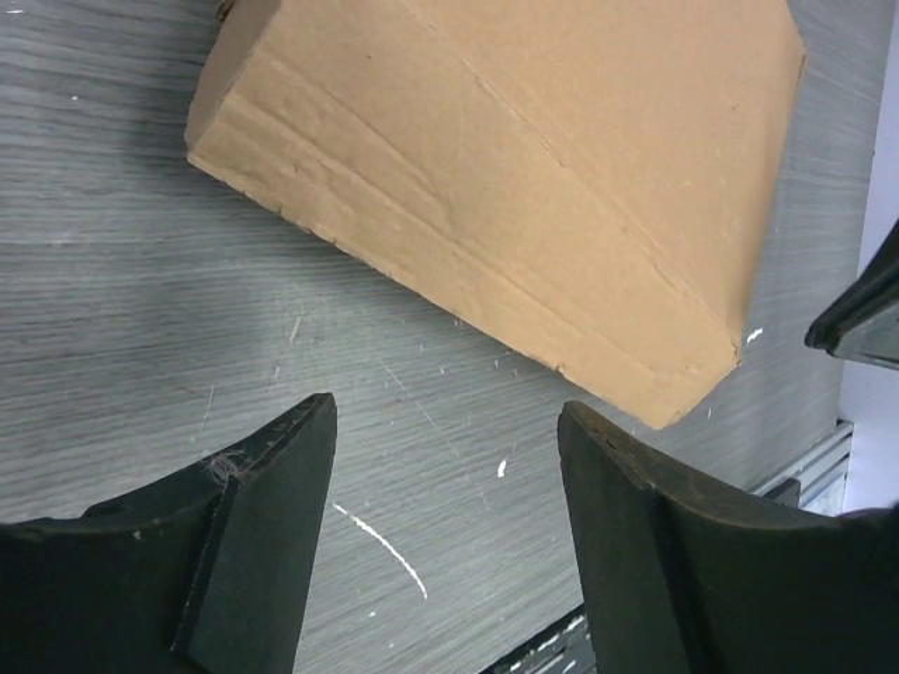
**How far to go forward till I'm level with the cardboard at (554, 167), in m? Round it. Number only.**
0.07

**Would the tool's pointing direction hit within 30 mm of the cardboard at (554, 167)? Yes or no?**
no

